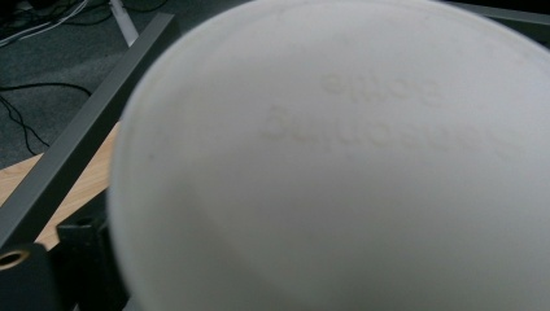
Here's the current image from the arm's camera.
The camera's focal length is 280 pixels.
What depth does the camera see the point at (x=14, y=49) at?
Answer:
Roughly 174.7 cm
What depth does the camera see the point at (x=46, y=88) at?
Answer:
Roughly 157.4 cm
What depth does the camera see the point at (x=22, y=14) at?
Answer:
Roughly 191.5 cm
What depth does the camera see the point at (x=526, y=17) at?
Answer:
Roughly 27.1 cm
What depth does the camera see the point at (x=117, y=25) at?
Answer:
Roughly 191.7 cm
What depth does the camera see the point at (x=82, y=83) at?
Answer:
Roughly 160.5 cm
